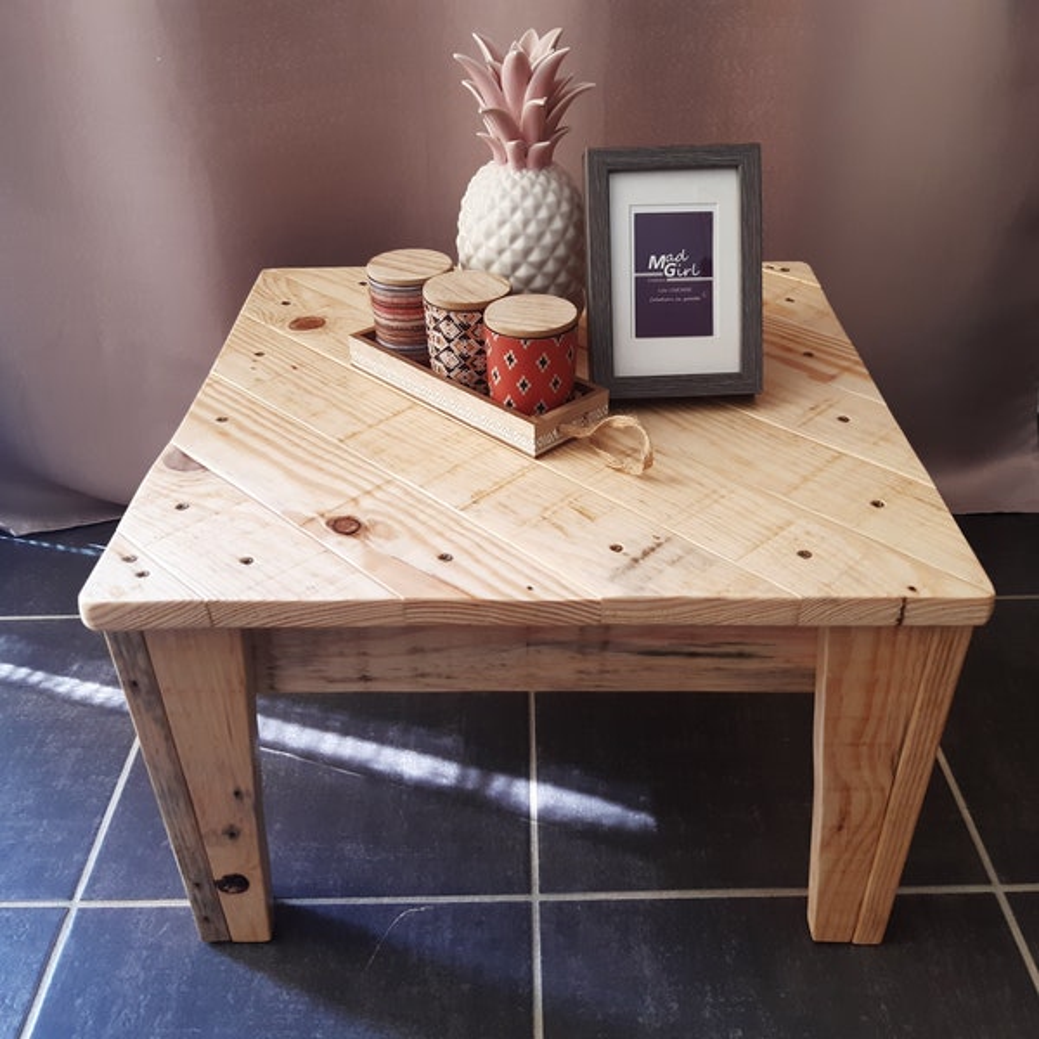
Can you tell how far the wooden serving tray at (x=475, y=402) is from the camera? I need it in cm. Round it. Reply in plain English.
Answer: The camera is separated from the wooden serving tray at (x=475, y=402) by 155 cm.
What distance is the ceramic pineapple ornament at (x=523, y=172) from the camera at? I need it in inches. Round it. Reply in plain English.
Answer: The ceramic pineapple ornament at (x=523, y=172) sits 63 in from the camera.
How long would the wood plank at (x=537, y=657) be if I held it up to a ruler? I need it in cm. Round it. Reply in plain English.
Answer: The length of the wood plank at (x=537, y=657) is about 47 cm.
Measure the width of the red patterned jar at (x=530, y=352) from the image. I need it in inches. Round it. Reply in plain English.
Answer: The real width of the red patterned jar at (x=530, y=352) is roughly 3 in.
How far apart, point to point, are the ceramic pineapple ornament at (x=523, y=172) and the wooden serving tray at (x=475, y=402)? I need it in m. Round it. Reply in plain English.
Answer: The ceramic pineapple ornament at (x=523, y=172) and the wooden serving tray at (x=475, y=402) sit about 0.23 m from each other.
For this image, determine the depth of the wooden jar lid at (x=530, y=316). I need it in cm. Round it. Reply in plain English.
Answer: In this image, the depth of the wooden jar lid at (x=530, y=316) is roughly 152 cm.
